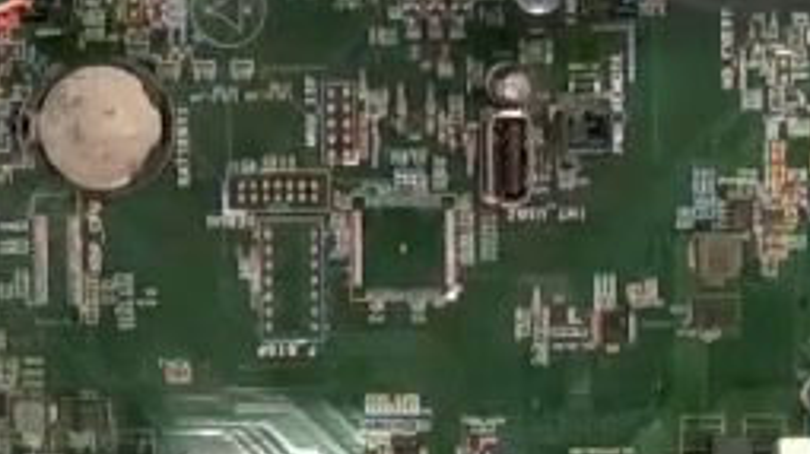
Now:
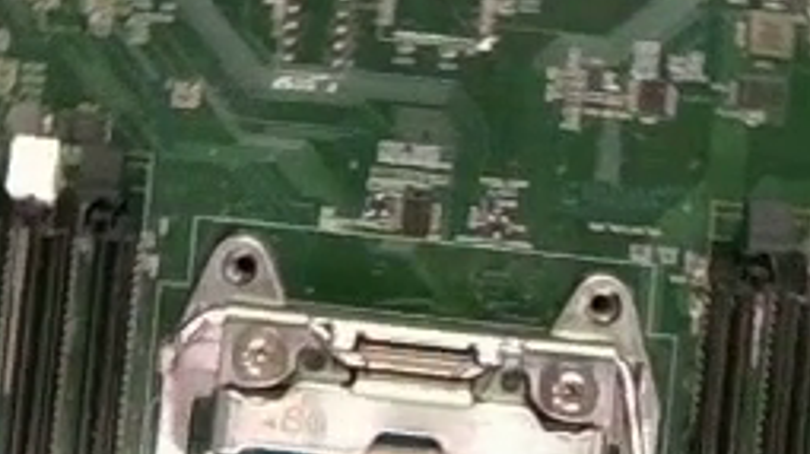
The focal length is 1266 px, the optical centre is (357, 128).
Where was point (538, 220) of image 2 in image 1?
[519, 452]
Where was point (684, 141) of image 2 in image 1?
[648, 363]
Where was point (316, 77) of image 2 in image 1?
[296, 342]
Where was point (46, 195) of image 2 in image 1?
out of view
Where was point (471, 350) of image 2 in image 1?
out of view
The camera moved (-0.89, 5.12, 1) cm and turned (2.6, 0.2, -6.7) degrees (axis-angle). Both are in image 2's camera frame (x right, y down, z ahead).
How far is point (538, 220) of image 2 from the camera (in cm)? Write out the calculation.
Match in image 1: (519, 452)
Lens distortion: small
Without the rotation = (519, 452) rotated by (-2.6, -0.2, 6.7) degrees = (474, 530)
Shift in y = 530 - 220 = 310 px
Pixels from centre = 530 - 128 = 402 px
Depth = (focal length × move down - pixels from centre × move ahead) / shift = (1266 × 5.12 - 402 × 1) / 310 = (6481.92 - 402) / 310 = 6079.92 / 310 = 19.6 cm
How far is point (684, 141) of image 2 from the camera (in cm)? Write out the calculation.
Match in image 1: (648, 363)
Lens distortion: small
Without the rotation = (648, 363) rotated by (-2.6, -0.2, 6.7) degrees = (613, 455)
Shift in y = 455 - 141 = 314 px
Pixels from centre = 455 - 128 = 327 px
Depth = (focal length × move down - pixels from centre × move ahead) / shift = (1266 × 5.12 - 327 × 1) / 314 = (6481.92 - 327) / 314 = 6154.92 / 314 = 19.6 cm
